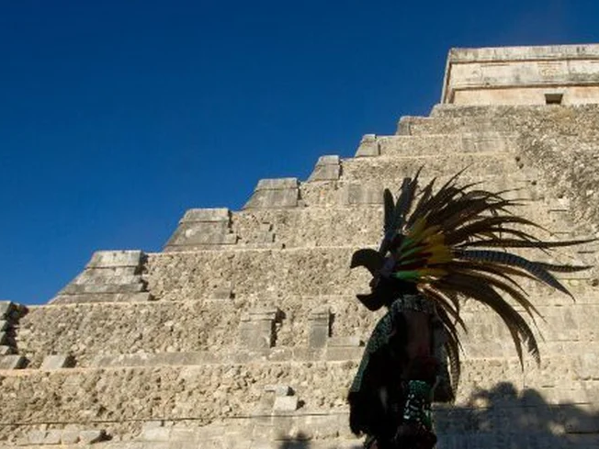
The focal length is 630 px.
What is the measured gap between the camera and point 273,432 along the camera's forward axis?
22.6 feet

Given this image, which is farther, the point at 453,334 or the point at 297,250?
the point at 297,250

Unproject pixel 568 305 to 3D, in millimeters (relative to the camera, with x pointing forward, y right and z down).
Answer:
(8639, 3710, 1117)

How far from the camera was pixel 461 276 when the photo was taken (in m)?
3.57

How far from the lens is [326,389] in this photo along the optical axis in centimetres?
761

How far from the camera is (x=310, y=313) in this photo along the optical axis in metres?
9.39

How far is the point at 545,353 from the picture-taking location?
772cm

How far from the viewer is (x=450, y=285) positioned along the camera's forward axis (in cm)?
360

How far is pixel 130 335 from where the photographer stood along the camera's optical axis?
9546 mm

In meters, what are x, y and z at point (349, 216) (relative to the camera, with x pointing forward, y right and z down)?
(12.52, 1.00, -0.16)

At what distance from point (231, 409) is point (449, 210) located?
16.2 feet

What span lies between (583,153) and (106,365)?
33.4 ft

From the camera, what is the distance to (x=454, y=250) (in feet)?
11.6

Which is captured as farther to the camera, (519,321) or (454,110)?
(454,110)

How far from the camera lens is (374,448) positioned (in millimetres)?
3370

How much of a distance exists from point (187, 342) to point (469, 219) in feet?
20.9

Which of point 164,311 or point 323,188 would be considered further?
point 323,188

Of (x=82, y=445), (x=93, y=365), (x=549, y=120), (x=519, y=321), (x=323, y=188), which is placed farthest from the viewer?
(x=549, y=120)

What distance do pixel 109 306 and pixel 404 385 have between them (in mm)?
7838

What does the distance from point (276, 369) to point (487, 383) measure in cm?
262

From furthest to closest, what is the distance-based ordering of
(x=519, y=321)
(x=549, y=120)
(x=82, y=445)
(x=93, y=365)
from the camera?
1. (x=549, y=120)
2. (x=93, y=365)
3. (x=82, y=445)
4. (x=519, y=321)

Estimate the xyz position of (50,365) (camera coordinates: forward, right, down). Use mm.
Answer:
(8946, -3501, 1994)

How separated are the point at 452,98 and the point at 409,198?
61.1 feet
